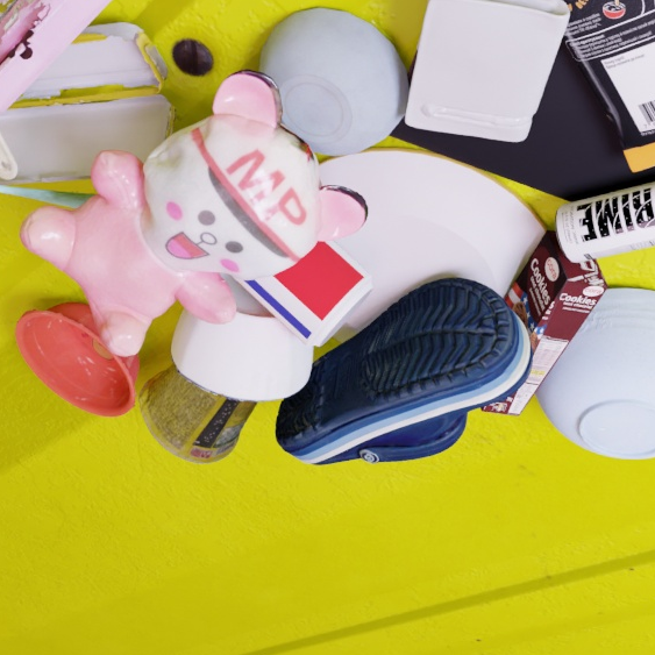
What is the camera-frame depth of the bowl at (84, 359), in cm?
98.0
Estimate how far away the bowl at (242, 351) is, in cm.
84.5
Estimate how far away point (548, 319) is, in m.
0.764
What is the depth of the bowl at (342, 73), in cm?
70.9
